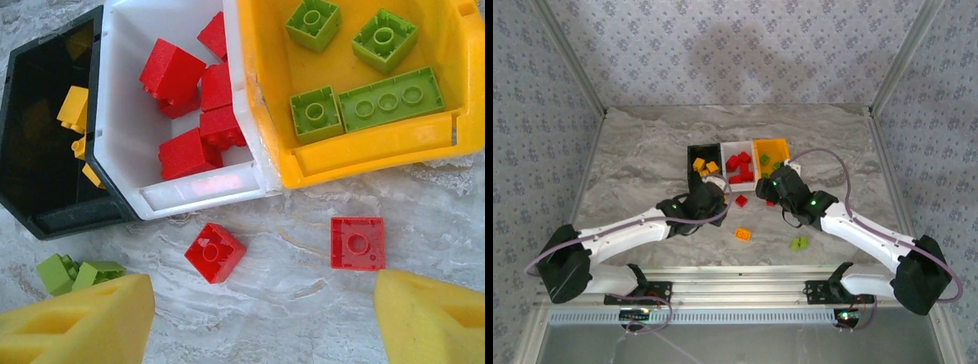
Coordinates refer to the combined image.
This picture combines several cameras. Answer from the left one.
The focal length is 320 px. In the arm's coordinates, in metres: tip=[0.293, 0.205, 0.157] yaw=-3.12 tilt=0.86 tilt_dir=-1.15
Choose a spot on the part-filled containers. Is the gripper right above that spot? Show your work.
Part-filled containers: at (202, 191)
Going straight down, the gripper lands at: (351, 279)
Offset right in the image ≈ -0.091 m
Offset up in the image ≈ 0.062 m
Image right, in the arm's axes = (cos(yaw), sin(yaw)) = (cos(-3.12), sin(-3.12)) = (-1.000, -0.022)
Image up, in the arm's axes = (-sin(yaw), cos(yaw)) = (0.022, -1.000)
Move = offset right × image right + offset up × image up = -0.091 × (-1.000, -0.022) + 0.062 × (0.022, -1.000) = (0.092, -0.060) m
Goal = tip + move = (0.293, 0.205) + (0.092, -0.060) = (0.385, 0.145) m
Distance to move = √(0.092² + (-0.060)²) = 0.110 m
Lined up (within 0.02 m)? 0.110 ≥ 0.02, so no
